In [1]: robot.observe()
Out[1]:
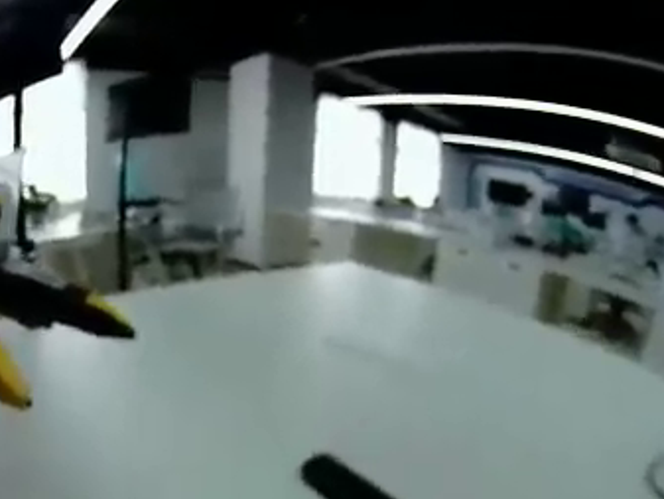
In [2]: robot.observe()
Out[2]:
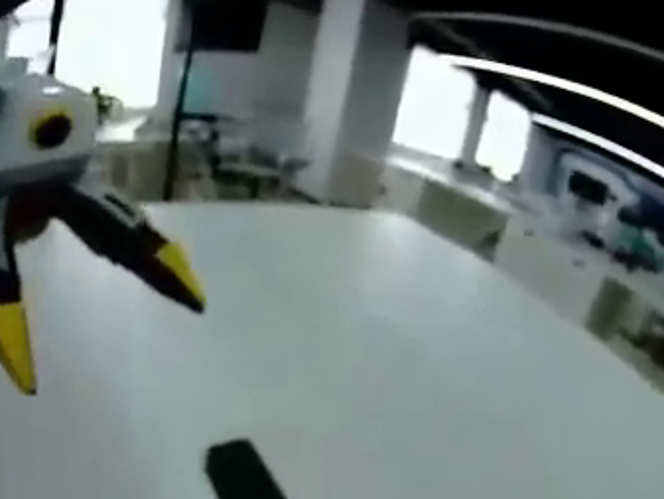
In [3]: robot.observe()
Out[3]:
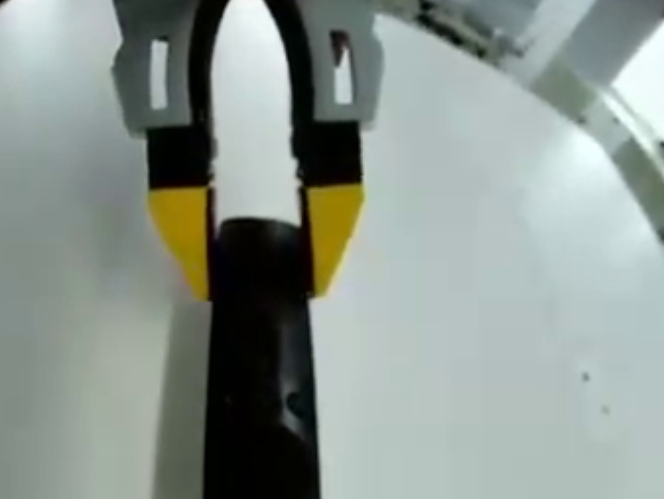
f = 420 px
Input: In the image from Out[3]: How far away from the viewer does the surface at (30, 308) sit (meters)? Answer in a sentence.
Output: I'd estimate 0.15 m.
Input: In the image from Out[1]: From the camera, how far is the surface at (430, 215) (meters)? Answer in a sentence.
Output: It's roughly 4.18 m from the lens.
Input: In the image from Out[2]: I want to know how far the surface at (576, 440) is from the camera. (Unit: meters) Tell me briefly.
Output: Looks like 0.41 m.
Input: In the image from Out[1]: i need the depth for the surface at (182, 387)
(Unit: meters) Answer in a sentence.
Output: I'd estimate 0.46 m.
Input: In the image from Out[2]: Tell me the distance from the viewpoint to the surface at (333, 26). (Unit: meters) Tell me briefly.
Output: 3.80 m.
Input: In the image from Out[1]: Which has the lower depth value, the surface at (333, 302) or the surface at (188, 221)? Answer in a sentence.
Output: The surface at (333, 302) is nearer the lens.
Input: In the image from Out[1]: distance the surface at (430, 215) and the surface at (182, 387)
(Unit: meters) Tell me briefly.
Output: Best guess: 3.94 m.
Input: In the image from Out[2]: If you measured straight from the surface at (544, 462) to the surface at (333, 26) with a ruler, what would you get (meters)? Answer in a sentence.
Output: It's about 4.25 m.
